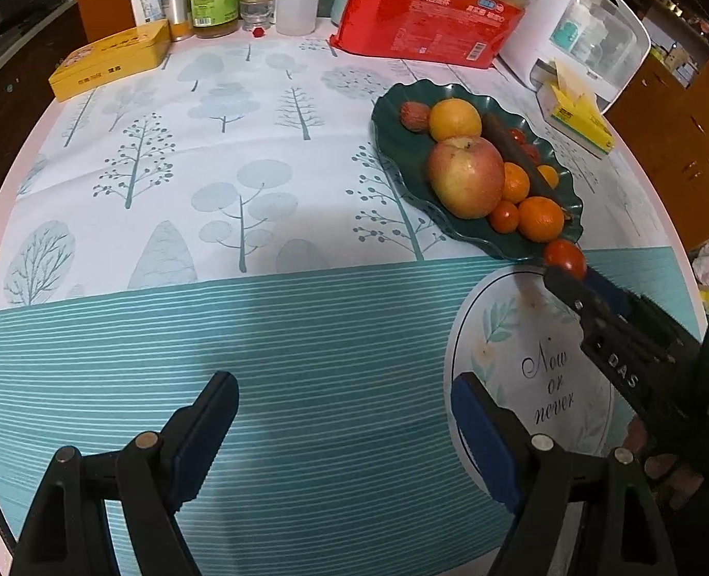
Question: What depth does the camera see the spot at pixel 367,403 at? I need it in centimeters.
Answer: 18.6 centimeters.

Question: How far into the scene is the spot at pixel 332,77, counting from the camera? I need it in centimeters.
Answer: 31.7 centimeters.

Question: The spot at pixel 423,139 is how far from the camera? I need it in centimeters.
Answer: 28.2 centimeters.

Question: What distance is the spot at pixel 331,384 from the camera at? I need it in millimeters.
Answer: 187 millimeters.

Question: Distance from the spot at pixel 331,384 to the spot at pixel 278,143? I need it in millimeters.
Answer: 206 millimeters.

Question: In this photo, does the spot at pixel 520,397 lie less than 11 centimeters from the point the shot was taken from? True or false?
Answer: False.

